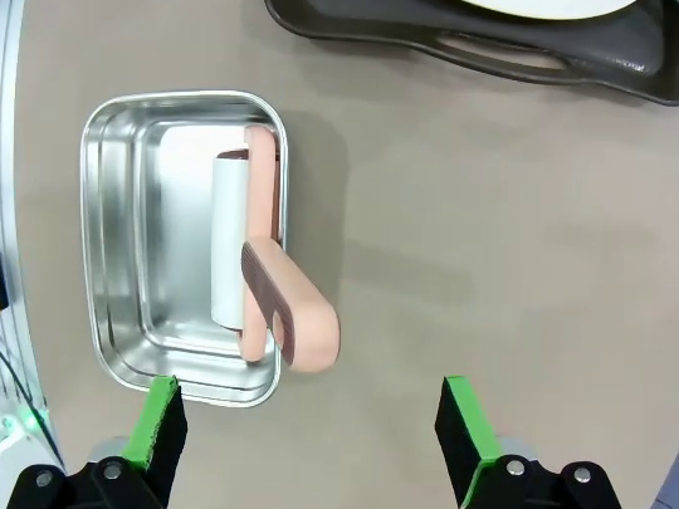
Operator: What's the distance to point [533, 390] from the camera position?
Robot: 30.5 cm
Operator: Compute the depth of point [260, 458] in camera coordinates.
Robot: 33.9 cm
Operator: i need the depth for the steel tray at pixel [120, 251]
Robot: 28.5 cm
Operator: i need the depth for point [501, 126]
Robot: 26.8 cm
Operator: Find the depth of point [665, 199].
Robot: 26.4 cm
